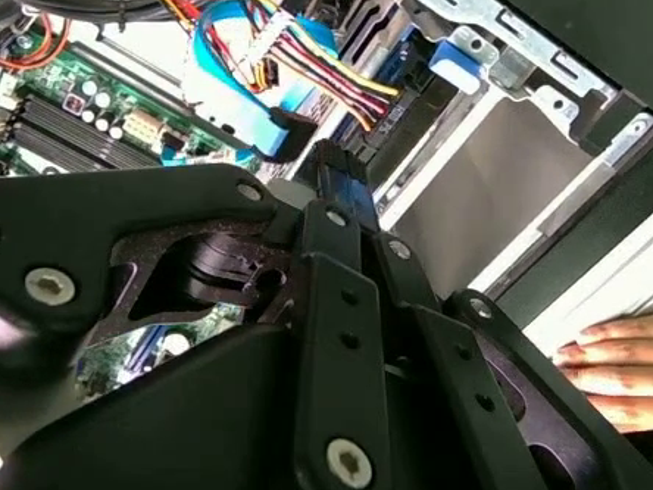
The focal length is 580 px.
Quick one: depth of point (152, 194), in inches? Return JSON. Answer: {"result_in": 3.8}
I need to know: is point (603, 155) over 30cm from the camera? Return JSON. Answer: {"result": false}
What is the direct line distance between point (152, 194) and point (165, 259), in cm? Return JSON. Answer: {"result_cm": 1.6}
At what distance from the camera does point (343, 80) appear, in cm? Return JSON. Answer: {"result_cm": 19.0}
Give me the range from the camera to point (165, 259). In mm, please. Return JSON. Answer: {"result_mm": 107}
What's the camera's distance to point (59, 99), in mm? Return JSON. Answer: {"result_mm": 333}
